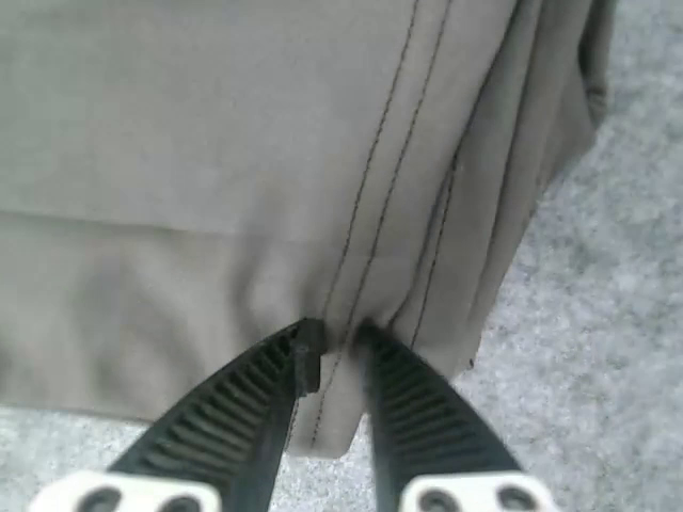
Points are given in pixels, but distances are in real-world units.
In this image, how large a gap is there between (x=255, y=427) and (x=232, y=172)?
6.5cm

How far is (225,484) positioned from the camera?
0.079m

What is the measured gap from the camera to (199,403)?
9.6cm

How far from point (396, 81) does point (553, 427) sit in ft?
0.409

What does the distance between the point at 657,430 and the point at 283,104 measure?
0.526 ft

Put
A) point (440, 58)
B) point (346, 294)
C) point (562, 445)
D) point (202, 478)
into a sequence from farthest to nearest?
point (562, 445), point (346, 294), point (440, 58), point (202, 478)

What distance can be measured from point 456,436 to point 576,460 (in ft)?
0.346

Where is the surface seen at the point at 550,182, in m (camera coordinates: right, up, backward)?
(0.054, 0.020, -0.132)

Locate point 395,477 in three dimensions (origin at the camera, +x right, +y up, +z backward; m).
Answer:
(0.007, -0.037, -0.081)

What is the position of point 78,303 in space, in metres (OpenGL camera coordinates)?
(-0.080, -0.014, -0.141)

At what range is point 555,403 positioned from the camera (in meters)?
0.159

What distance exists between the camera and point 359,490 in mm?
175

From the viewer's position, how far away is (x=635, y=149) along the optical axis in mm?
128

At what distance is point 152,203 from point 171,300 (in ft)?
0.093

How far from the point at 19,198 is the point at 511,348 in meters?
0.149

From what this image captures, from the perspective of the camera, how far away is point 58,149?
0.411ft

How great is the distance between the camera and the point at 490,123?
4.44 inches

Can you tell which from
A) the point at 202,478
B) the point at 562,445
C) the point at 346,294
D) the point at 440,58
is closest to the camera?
the point at 202,478

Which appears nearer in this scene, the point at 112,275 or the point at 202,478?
the point at 202,478

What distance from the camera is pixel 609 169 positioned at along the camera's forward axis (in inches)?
5.13

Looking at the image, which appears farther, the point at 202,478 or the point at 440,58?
the point at 440,58

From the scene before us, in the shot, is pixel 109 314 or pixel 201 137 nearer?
pixel 201 137

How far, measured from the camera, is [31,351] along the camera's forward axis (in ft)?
0.481
